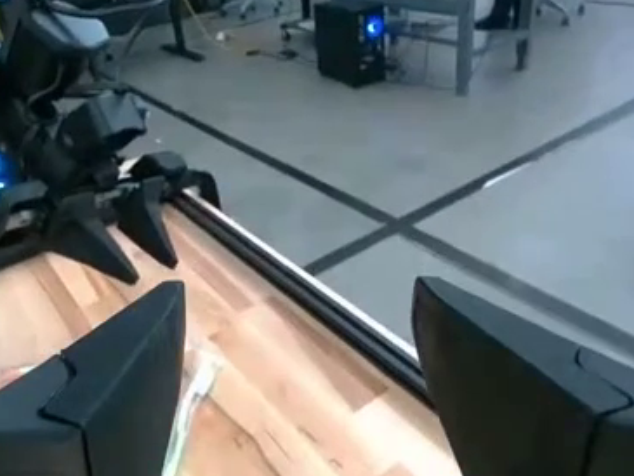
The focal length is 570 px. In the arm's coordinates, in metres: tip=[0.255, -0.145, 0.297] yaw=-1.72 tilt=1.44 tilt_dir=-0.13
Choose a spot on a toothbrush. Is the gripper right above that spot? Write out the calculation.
Toothbrush: at (198, 390)
Spot straight below the gripper: below the picture
Offset right in the picture ≈ -0.108 m
Offset up in the picture ≈ 0.285 m
Picture right, in the arm's axes = (cos(yaw), sin(yaw)) = (cos(-1.72), sin(-1.72)) = (-0.149, -0.989)
Picture up, in the arm's axes = (-sin(yaw), cos(yaw)) = (0.989, -0.149)
Move = offset right * picture right + offset up * picture up = -0.108 * (-0.149, -0.989) + 0.285 * (0.989, -0.149) = (0.298, 0.064) m
Goal = tip + move = (0.255, -0.145) + (0.298, 0.064) = (0.553, -0.081) m
Distance to move = sqrt(0.298^2 + 0.064^2) = 0.305 m
Lined up (within 0.02 m)? 0.305 >= 0.02, so no
